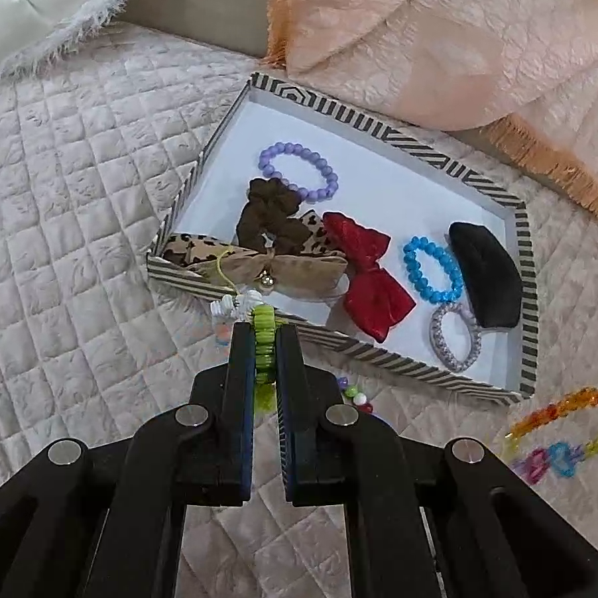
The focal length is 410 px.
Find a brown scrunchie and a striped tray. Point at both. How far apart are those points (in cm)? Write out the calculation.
Brown scrunchie: at (272, 205), depth ≈ 32.0 cm
Striped tray: at (515, 361), depth ≈ 30.9 cm
Gap in the image plane ≈ 26.1 cm
Depth gap = 32.0 - 30.9 = 1.1 cm
Total distance = √(gap in the image plane² + depth gap²) = √(26.1² + 1.1²) = 26.1 cm
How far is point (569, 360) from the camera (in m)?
0.342
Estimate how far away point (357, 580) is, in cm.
4.4
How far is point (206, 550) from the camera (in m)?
0.200
